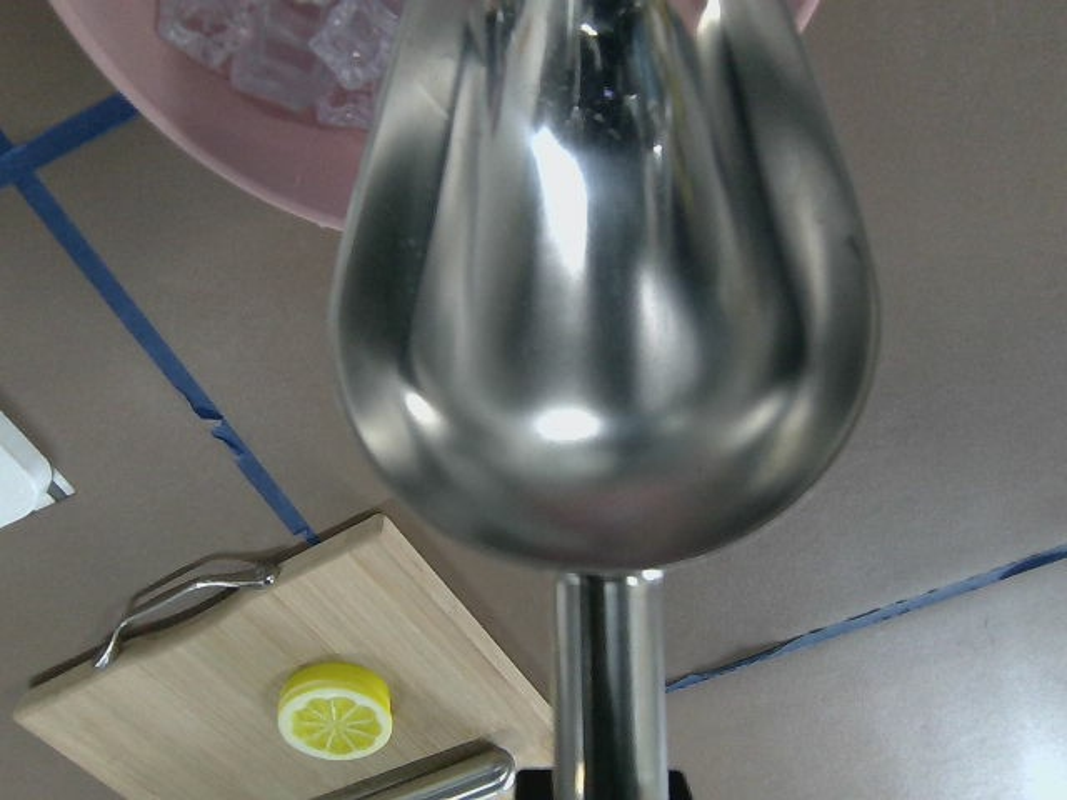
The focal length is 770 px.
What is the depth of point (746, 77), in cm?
11.0
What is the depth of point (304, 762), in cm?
44.4
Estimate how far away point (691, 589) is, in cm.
42.0
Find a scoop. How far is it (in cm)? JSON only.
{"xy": [606, 320], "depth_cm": 10.3}
